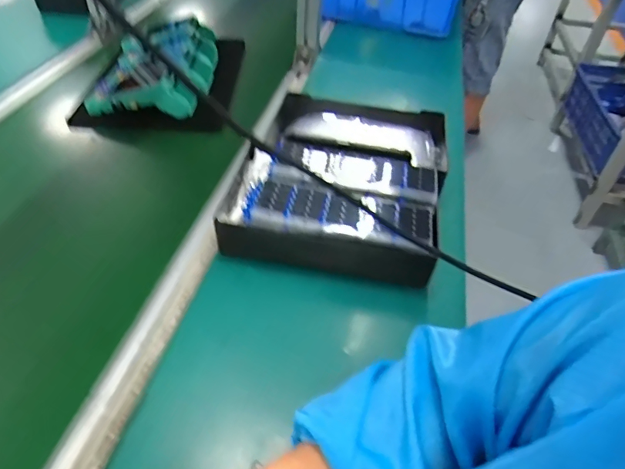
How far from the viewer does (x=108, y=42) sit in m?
1.00

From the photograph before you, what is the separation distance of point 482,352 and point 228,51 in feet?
2.62

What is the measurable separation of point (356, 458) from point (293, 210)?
26.1 cm

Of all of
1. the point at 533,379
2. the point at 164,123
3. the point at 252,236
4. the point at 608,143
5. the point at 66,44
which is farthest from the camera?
the point at 608,143

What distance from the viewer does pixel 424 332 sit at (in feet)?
1.25

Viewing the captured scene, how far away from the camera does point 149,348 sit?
459 mm

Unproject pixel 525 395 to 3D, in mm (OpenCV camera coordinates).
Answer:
(127, 96, 276)

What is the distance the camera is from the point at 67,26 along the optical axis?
104.5 cm

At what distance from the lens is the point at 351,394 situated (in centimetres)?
37.7

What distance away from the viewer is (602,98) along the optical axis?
1.88m

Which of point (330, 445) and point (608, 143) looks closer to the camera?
point (330, 445)

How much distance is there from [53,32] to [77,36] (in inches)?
2.35

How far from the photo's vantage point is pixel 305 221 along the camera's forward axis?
1.633 feet

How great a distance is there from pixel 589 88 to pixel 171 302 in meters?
1.92

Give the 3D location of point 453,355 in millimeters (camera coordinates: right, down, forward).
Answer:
(109, 93, 356)

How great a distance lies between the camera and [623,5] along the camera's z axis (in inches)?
79.21

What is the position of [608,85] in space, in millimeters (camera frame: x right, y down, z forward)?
(1213, -611, 1888)

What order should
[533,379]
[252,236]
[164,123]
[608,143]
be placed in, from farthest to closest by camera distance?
[608,143], [164,123], [252,236], [533,379]

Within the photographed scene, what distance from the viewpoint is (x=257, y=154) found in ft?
2.04

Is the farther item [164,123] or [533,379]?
[164,123]

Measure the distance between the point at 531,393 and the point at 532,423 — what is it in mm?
23

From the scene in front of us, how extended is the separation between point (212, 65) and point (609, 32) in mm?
2241

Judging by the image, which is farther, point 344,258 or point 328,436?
point 344,258
